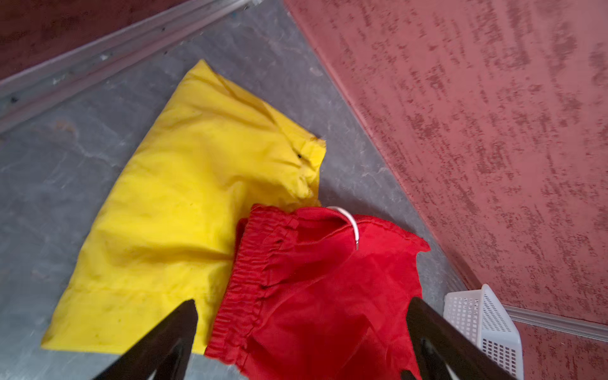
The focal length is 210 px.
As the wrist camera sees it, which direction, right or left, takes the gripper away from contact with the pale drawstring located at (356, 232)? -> left
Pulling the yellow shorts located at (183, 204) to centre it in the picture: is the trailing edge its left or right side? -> left
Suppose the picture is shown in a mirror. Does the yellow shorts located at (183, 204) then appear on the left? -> no
